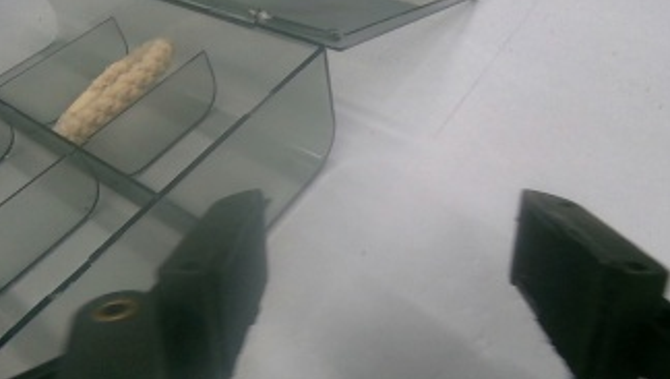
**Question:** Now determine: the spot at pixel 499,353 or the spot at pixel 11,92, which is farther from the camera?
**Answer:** spot at pixel 11,92

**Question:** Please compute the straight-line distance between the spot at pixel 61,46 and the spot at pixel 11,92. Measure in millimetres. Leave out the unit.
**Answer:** 37

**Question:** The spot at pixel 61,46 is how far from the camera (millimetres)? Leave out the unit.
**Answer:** 241

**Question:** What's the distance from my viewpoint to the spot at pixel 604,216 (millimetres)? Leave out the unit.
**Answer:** 138

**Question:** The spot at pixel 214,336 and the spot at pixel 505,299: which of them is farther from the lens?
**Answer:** spot at pixel 505,299

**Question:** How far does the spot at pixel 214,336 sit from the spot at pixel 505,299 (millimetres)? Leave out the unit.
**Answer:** 88

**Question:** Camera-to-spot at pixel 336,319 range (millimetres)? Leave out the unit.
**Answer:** 126

